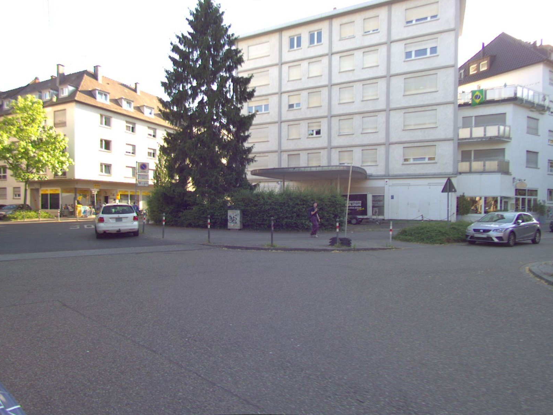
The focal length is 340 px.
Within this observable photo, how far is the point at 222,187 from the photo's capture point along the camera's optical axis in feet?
66.5

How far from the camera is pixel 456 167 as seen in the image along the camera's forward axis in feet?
94.4

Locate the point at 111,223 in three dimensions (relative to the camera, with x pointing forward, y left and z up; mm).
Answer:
(13698, 6701, -622)

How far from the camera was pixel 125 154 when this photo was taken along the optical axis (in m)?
42.4

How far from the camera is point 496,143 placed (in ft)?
102

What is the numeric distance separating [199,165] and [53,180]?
26936 mm

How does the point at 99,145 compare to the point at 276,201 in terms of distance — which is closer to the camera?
the point at 276,201

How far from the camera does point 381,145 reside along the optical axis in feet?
103

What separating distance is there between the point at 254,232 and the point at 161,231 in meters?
4.63

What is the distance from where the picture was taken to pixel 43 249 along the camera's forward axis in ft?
35.3

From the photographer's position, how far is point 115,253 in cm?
1038

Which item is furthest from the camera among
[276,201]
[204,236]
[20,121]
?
[20,121]

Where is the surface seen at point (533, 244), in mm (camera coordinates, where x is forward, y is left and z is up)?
(15667, -11177, -1554)

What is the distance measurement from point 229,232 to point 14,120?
90.0 ft

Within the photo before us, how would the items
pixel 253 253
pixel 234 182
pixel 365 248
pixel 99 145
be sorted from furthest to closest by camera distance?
pixel 99 145 → pixel 234 182 → pixel 365 248 → pixel 253 253

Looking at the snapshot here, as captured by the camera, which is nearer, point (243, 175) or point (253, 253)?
point (253, 253)

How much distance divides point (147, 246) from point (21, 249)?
12.6 feet

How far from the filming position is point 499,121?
31.0 metres

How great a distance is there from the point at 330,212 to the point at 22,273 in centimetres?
1539

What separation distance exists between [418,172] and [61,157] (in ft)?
111

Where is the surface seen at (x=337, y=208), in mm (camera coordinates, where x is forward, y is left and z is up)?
(19980, -3481, -55)

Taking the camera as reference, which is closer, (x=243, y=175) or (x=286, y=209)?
(x=286, y=209)

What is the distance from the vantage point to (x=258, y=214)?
1912cm
